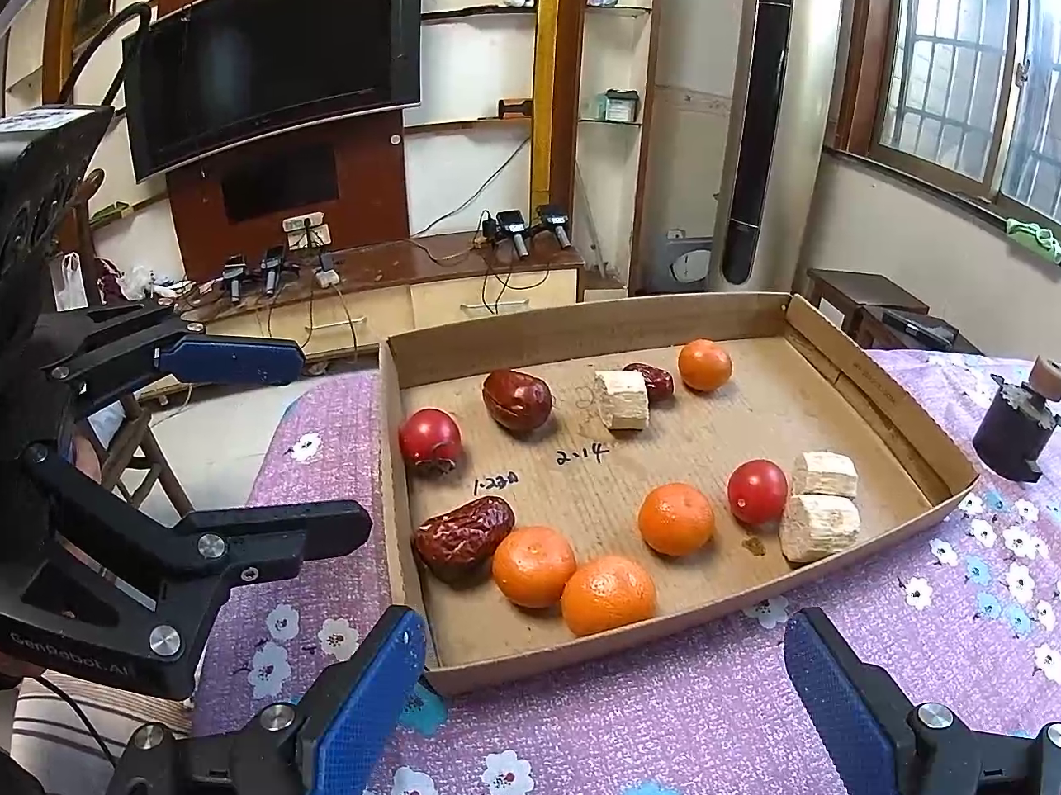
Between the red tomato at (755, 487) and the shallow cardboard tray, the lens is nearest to the red tomato.
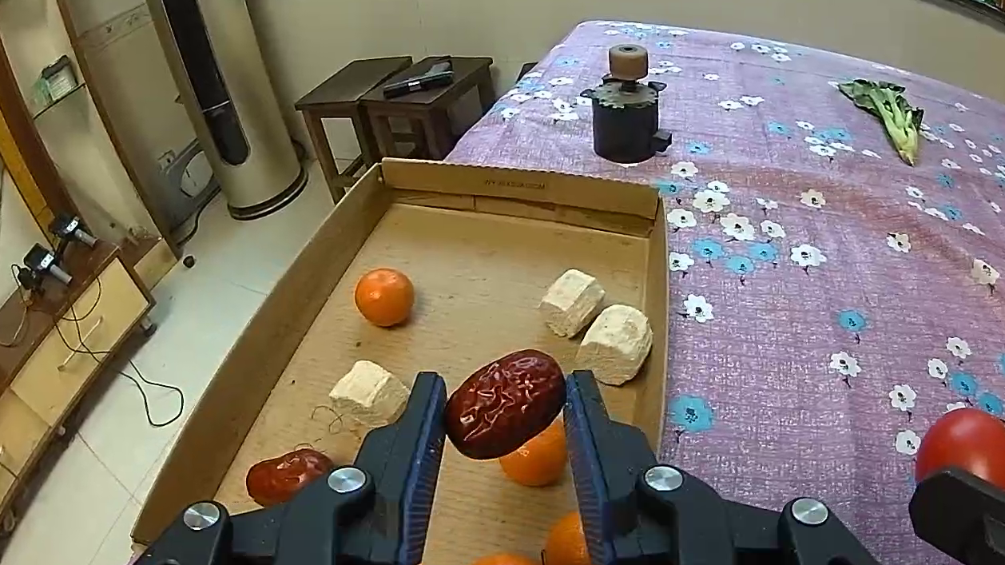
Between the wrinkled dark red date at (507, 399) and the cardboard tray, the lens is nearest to the wrinkled dark red date.
